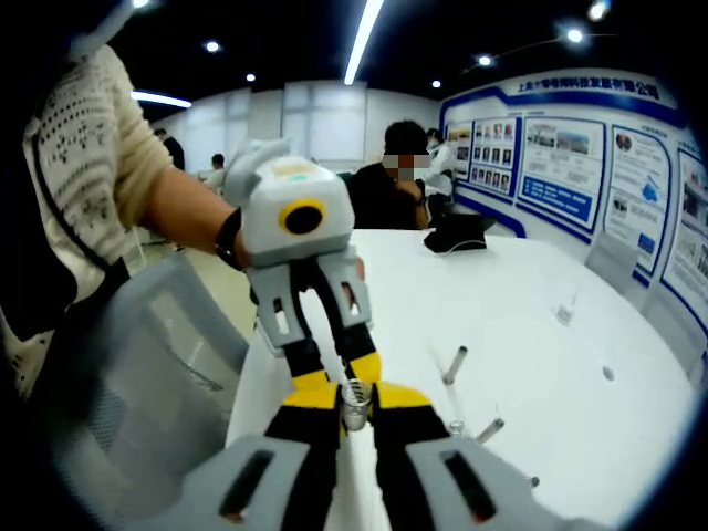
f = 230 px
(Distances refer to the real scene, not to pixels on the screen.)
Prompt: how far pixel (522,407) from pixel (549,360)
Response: 4.9 inches

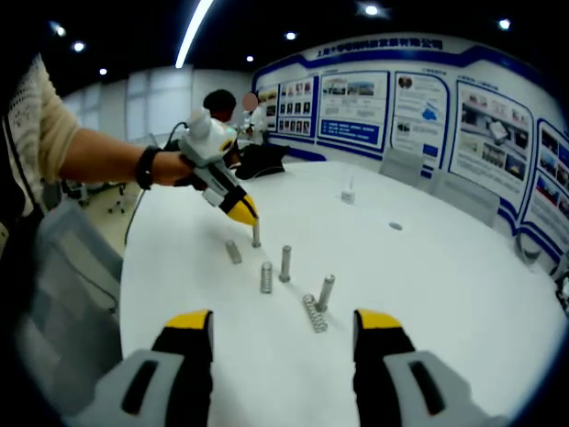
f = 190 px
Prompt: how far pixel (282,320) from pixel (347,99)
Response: 109.4 inches

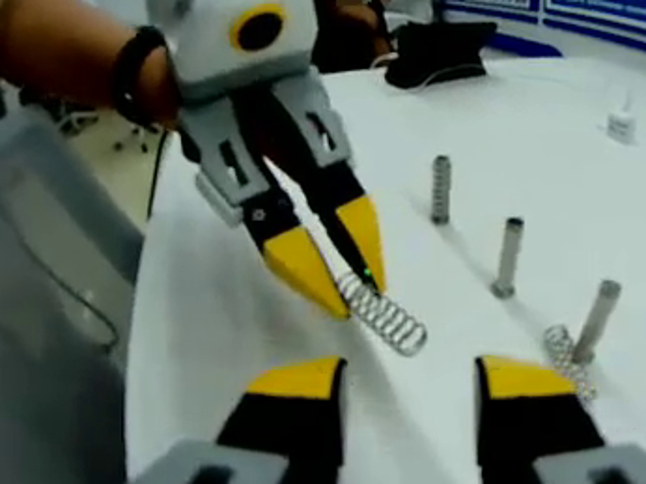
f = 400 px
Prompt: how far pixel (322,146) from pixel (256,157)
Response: 1.3 inches

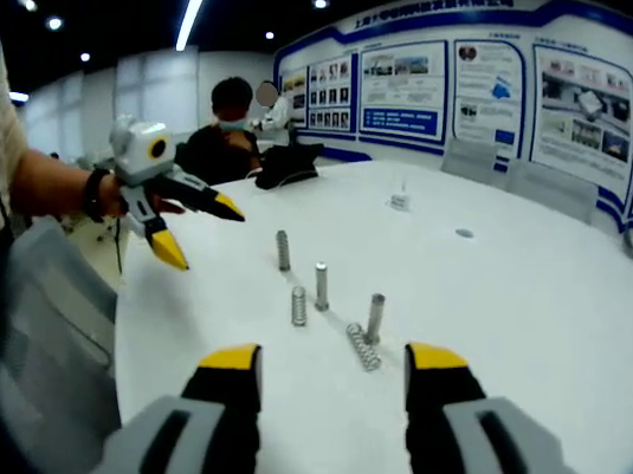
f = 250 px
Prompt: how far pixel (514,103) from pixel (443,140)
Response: 31.9 inches

